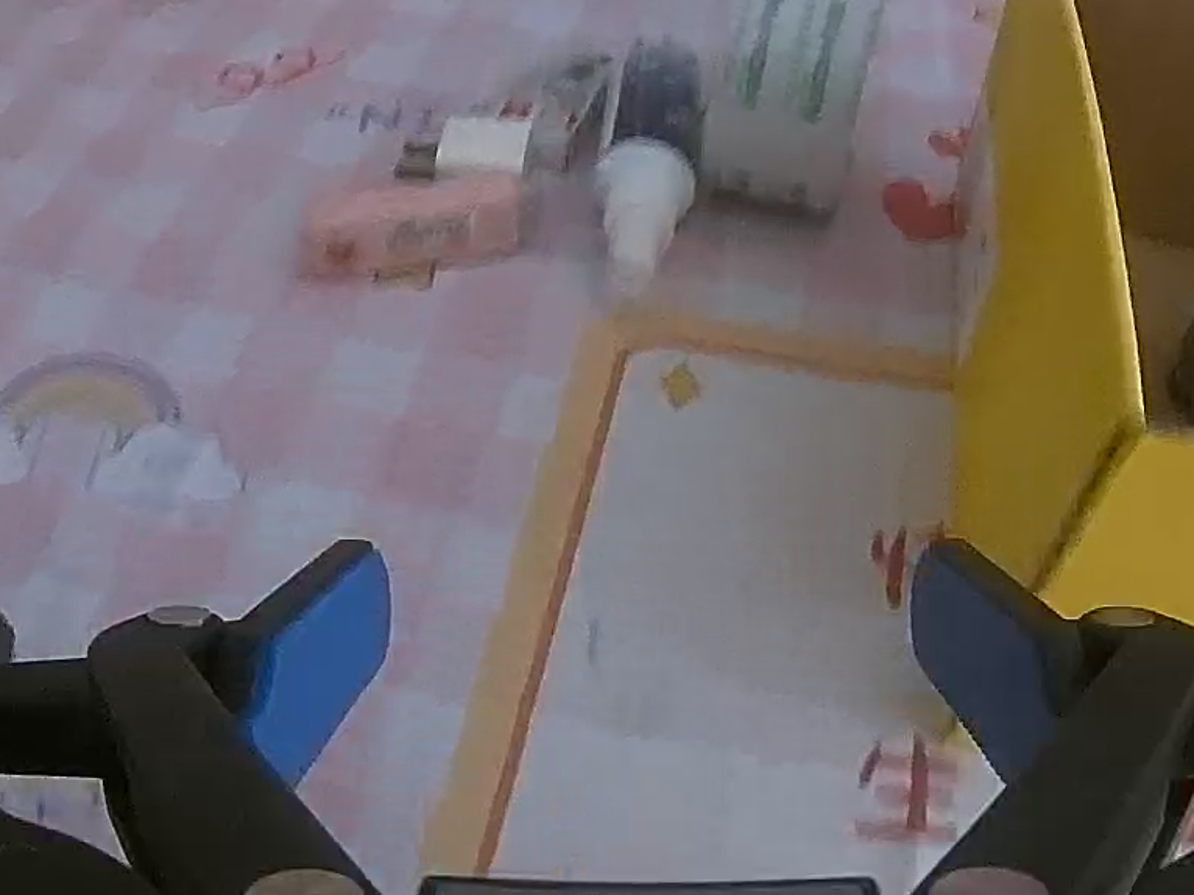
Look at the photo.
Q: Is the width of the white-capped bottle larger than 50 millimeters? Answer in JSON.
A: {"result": false}
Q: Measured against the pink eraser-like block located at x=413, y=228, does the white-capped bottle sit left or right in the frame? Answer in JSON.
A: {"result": "right"}
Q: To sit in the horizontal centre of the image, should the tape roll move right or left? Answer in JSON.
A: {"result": "left"}
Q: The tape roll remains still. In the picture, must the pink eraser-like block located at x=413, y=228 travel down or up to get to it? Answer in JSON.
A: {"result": "up"}
